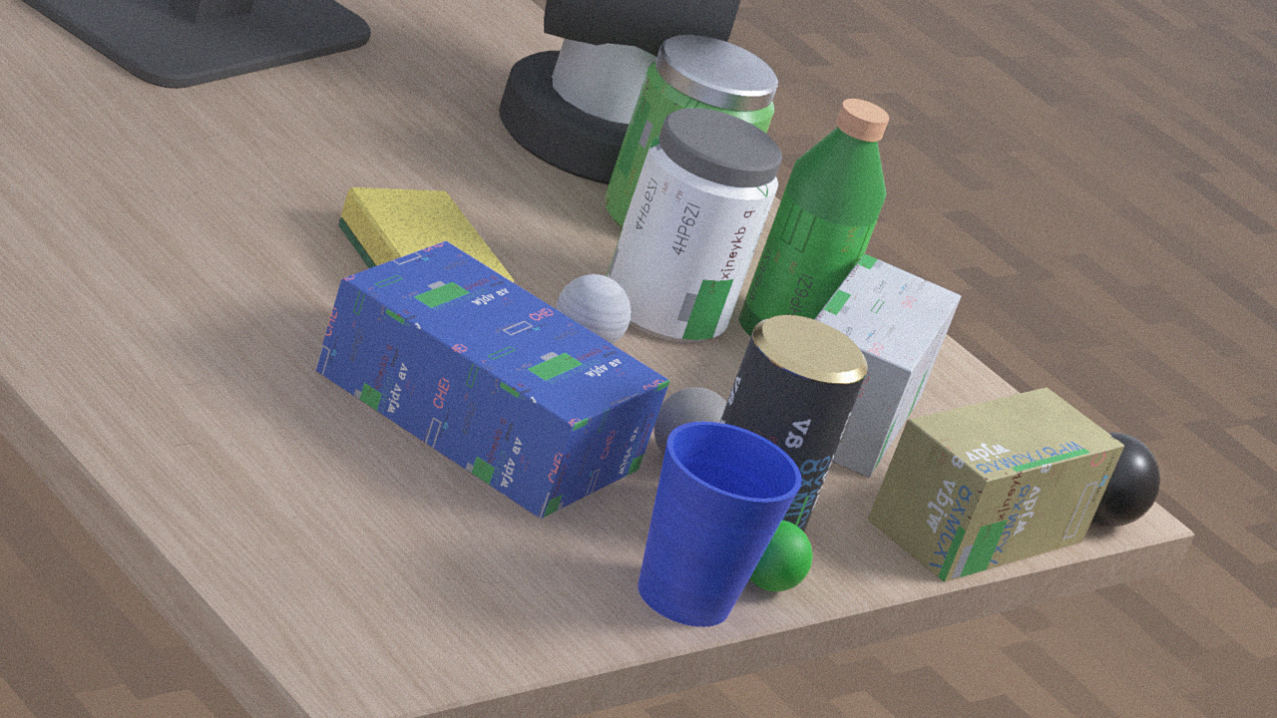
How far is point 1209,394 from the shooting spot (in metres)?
3.77

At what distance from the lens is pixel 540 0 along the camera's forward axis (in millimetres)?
4193

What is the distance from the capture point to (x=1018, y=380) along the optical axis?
11.973 feet

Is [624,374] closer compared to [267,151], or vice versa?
[624,374]

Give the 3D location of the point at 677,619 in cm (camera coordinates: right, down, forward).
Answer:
(2.1, 13.8, 168.1)

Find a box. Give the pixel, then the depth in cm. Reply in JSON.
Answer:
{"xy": [491, 377], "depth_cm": 172.3}

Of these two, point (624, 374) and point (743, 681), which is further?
point (743, 681)

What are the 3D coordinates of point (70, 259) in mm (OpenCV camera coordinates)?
(-326, -57, 1819)

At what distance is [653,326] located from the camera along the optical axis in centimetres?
194.3

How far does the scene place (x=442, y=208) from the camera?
1952mm

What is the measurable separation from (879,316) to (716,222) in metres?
0.11

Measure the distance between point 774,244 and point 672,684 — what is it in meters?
0.39

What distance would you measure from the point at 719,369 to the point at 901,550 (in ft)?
0.62

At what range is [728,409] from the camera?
174.7 centimetres

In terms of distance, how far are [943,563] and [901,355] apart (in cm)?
13.3

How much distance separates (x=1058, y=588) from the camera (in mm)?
1875

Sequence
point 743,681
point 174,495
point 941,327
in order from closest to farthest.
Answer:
point 174,495, point 941,327, point 743,681

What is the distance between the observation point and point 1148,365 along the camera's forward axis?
149.16 inches
